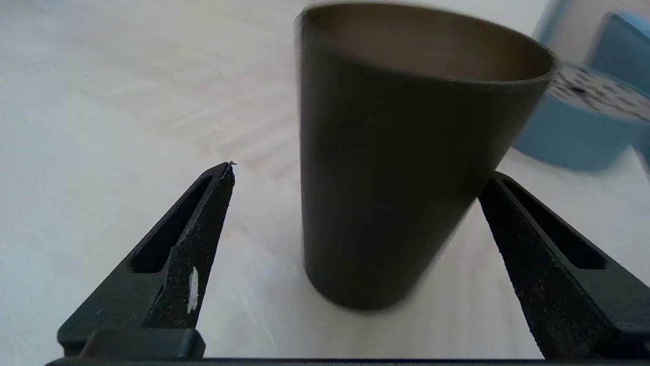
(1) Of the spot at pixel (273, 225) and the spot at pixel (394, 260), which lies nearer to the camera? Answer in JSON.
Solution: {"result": "spot at pixel (394, 260)"}
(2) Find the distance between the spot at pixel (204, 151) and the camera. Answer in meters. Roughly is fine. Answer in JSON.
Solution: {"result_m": 0.24}
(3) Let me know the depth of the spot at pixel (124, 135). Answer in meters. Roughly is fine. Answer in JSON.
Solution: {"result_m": 0.25}
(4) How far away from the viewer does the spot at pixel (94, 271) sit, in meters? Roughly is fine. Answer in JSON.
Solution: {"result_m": 0.16}
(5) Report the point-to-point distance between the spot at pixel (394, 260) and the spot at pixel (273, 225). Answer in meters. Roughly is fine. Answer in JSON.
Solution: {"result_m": 0.09}
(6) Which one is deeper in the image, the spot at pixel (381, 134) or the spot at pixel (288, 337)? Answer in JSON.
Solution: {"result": "spot at pixel (288, 337)"}
